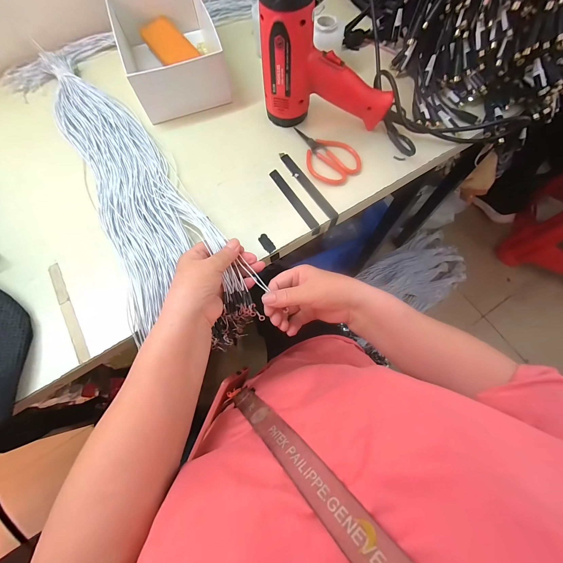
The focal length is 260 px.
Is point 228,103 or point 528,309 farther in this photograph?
point 528,309

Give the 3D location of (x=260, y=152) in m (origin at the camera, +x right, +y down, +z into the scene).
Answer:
(-0.034, -0.208, 0.416)

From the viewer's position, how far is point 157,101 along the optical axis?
407 mm

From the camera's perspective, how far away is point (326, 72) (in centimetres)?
35.6

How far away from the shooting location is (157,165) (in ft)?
1.315

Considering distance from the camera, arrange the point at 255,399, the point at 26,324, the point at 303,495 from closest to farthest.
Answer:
the point at 303,495, the point at 255,399, the point at 26,324

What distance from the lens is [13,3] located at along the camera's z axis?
1.370 feet

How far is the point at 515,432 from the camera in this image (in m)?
0.166

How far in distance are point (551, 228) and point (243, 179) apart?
120.5 cm

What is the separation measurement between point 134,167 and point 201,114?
152 mm

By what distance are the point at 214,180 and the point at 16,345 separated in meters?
0.326

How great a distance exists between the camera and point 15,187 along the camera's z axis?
0.406 metres

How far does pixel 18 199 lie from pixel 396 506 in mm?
599

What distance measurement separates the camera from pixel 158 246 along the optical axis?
0.338m

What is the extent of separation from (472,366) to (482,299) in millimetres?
1206

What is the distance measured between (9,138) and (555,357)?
5.940 ft

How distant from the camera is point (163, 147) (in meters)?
0.415

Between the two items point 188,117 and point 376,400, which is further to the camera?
point 188,117

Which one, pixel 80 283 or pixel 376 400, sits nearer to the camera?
pixel 376 400

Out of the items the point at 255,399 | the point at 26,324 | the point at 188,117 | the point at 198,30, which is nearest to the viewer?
the point at 255,399

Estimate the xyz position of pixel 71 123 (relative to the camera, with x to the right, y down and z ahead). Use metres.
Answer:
(-0.339, -0.255, 0.414)

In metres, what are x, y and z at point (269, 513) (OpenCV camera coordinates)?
(-0.007, 0.147, 0.162)

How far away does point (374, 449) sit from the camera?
0.173m
